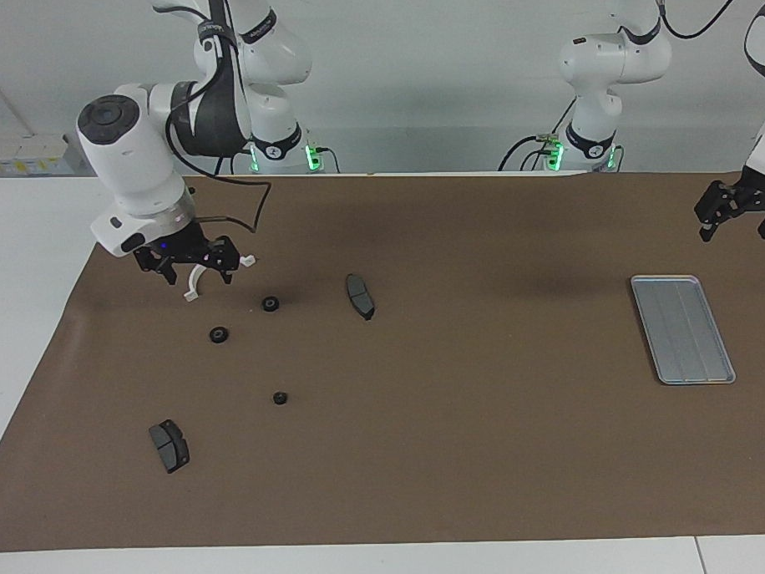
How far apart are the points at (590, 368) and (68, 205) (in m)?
1.191
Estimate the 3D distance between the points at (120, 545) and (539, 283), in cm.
84.1
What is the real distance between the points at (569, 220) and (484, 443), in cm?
55.4
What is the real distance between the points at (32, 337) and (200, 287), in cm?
30.8
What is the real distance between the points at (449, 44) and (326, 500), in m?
1.393
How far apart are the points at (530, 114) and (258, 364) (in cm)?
137.8
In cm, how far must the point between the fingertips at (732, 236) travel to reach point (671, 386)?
30.4
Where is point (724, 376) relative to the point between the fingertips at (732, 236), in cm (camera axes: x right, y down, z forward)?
8.5, 24.5, 17.6
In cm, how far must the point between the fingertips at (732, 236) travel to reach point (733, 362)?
31.6
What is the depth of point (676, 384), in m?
0.930
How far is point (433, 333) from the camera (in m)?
0.990
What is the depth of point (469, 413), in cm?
89.7
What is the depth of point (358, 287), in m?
1.040
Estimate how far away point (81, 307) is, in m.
1.000
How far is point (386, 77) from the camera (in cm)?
173.3
